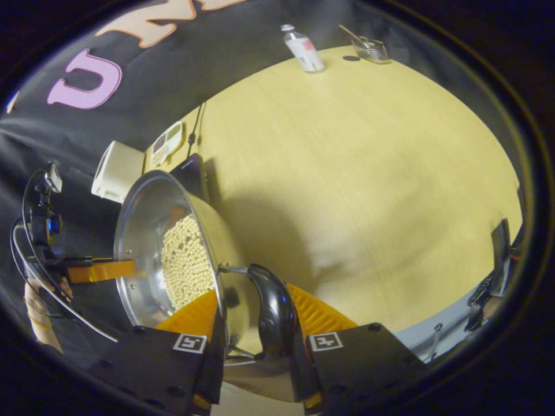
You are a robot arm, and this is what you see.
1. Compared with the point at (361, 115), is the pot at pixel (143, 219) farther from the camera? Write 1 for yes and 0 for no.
0
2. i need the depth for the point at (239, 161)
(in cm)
Around 37.5 cm.
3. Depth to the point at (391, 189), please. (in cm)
Around 23.9 cm.
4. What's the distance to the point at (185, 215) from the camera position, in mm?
Around 245 mm.
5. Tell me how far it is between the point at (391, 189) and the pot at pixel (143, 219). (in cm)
Around 39.0 cm.
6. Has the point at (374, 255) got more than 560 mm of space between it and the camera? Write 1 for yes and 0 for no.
0
